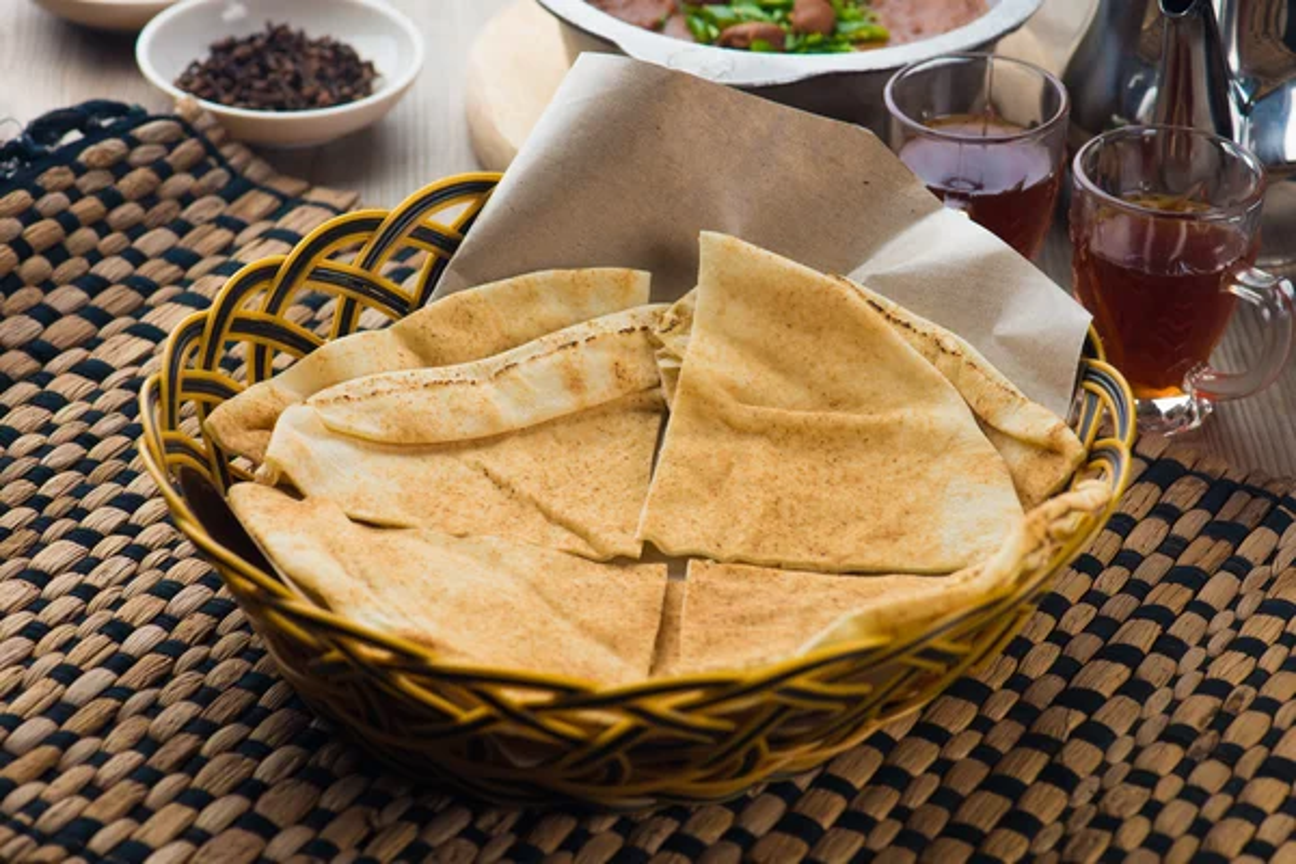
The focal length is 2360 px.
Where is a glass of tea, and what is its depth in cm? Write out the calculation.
Pixel: (986, 139)
Opposite edges: (919, 63), (1050, 223)
Apparent size = sqrt((1050 - 919)^2 + (223 - 63)^2) = 207 px
True size: about 6.8 cm
Depth = focal length * true size / apparent size = 2360 * 6.8 / 207 = 77.5 cm
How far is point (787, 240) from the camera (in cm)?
73.6
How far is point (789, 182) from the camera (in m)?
0.731
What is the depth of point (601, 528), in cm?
66.9
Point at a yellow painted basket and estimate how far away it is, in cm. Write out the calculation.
Pixel: (547, 709)
Opposite edges: (141, 407), (910, 709)
Apparent size = sqrt((910 - 141)^2 + (709 - 407)^2) = 826 px
True size: about 20.4 cm
Depth = focal length * true size / apparent size = 2360 * 20.4 / 826 = 58.3 cm
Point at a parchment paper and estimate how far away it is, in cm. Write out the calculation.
Pixel: (767, 197)
Opposite edges: (528, 145), (1085, 314)
Apparent size = sqrt((1085 - 528)^2 + (314 - 145)^2) = 582 px
True size: about 17.9 cm
Depth = focal length * true size / apparent size = 2360 * 17.9 / 582 = 72.6 cm
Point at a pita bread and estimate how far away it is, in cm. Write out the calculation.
Pixel: (430, 342)
Opposite edges: (206, 424), (642, 273)
Apparent size = sqrt((642 - 206)^2 + (424 - 273)^2) = 461 px
True size: about 13.8 cm
Depth = focal length * true size / apparent size = 2360 * 13.8 / 461 = 70.6 cm
